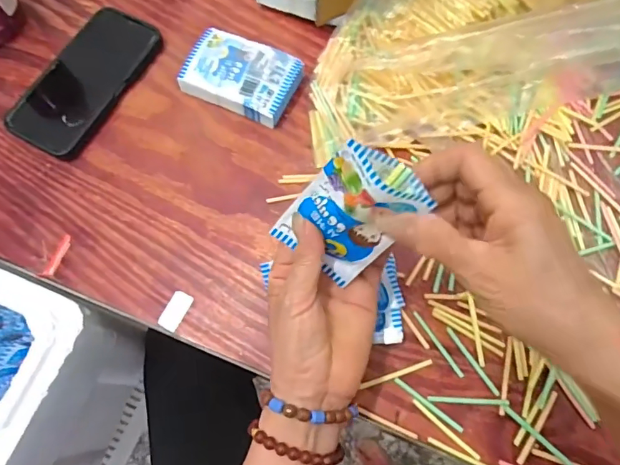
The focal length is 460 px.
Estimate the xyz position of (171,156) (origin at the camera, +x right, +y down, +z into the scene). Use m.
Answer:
(-0.133, -0.073, 0.445)

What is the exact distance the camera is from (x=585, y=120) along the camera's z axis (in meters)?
0.446

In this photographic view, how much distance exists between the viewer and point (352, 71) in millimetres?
450

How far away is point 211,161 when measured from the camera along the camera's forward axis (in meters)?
0.442

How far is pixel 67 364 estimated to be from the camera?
385mm

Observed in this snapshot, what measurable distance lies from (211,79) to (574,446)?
1.433 ft

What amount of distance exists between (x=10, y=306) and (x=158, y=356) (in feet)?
0.659

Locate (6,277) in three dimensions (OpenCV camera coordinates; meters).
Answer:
(-0.260, 0.039, 0.398)

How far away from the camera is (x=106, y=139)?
45.0 centimetres

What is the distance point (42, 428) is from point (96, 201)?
0.645ft

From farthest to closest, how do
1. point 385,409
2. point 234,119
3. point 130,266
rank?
point 234,119 > point 130,266 > point 385,409

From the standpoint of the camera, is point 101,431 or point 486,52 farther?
point 101,431

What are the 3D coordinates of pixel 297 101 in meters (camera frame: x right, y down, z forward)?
(-0.012, -0.131, 0.466)

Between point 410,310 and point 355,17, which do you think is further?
point 355,17

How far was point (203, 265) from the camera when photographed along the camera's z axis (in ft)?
1.341

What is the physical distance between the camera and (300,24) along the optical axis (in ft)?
1.606

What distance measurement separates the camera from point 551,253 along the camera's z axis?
217mm

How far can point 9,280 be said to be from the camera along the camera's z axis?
1.302ft

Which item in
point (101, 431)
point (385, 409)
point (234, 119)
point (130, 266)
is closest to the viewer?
point (385, 409)

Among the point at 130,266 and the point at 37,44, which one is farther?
the point at 37,44

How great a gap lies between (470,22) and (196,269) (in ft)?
1.096

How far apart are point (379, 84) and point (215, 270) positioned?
9.27 inches

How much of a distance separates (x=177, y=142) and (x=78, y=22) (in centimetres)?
18.8
